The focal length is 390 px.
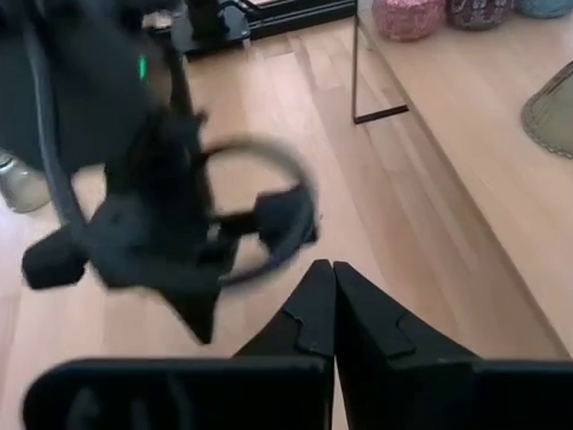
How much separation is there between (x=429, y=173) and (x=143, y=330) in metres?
0.349

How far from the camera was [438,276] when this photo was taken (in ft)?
1.213

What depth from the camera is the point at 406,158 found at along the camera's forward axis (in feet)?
1.498

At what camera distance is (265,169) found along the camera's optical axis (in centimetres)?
47.7

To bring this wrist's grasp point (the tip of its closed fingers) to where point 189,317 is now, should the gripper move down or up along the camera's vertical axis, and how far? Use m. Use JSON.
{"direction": "down", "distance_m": 0.054}

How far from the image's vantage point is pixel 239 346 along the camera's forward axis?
0.359 meters

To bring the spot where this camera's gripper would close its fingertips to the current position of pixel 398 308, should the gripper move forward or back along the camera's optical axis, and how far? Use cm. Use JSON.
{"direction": "back", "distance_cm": 3.4}

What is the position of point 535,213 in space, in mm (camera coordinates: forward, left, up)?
(233, -154, 1)

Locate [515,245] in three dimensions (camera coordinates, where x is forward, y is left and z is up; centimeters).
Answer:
(22.3, -13.5, -1.8)

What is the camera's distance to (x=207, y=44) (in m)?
0.609

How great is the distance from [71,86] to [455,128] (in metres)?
0.247

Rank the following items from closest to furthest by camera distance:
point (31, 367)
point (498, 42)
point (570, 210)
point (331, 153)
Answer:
point (570, 210)
point (498, 42)
point (31, 367)
point (331, 153)

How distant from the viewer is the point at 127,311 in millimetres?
396

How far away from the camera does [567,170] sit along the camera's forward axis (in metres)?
0.247

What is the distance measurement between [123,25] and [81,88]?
2.9 cm

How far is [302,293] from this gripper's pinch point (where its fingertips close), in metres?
0.028

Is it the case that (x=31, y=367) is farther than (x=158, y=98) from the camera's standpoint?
Yes

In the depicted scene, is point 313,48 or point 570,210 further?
point 313,48

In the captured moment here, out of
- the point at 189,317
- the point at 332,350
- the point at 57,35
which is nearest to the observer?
the point at 332,350

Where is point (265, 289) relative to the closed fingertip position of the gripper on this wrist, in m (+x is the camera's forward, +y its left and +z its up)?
(0.278, 0.034, -0.056)

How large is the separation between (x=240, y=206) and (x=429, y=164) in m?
0.226

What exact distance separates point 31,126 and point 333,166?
1.158 ft

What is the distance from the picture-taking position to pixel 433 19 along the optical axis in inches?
12.86

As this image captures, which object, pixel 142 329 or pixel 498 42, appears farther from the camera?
pixel 142 329

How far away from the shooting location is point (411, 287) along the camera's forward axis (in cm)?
36.8

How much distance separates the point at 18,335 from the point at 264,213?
327 mm

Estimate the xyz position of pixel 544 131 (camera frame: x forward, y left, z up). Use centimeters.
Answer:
(25.9, -17.8, 5.7)
